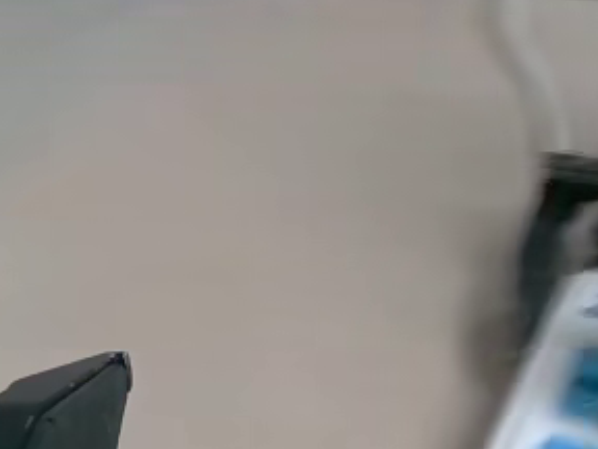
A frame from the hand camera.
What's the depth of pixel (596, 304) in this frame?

252 millimeters.

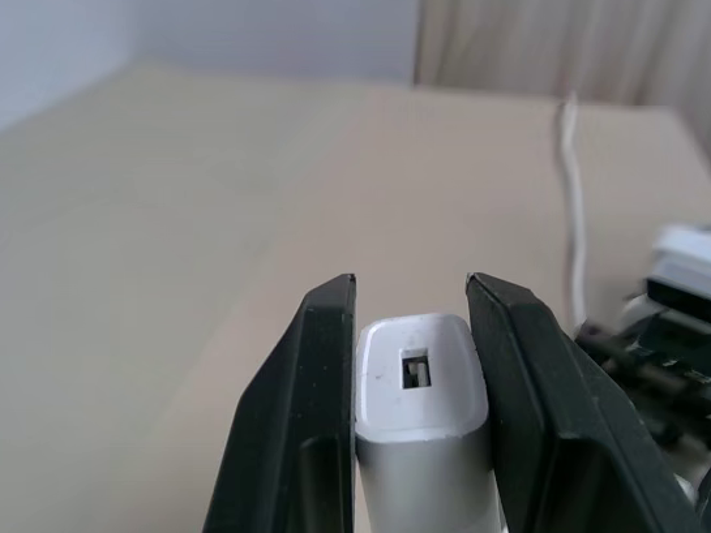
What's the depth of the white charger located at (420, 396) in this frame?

80 millimeters.

